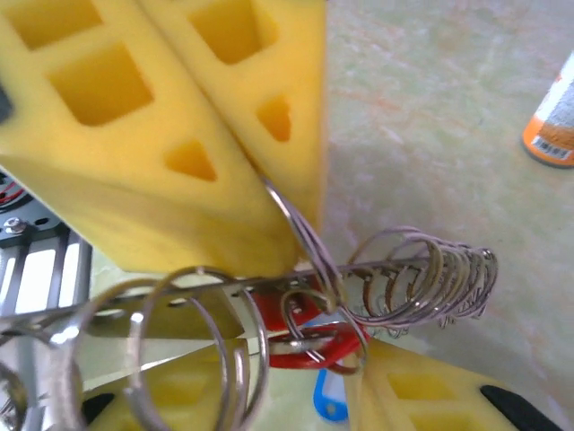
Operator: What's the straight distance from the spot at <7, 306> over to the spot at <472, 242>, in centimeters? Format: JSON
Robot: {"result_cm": 33.4}
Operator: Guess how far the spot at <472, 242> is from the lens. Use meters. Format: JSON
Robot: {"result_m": 0.253}
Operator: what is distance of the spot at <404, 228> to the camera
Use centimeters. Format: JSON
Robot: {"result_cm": 25.7}
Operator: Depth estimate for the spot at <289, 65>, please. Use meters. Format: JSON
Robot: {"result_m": 0.047}
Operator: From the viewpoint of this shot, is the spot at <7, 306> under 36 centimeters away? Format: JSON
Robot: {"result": true}
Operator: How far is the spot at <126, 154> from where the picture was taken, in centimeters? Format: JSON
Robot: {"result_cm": 4.0}
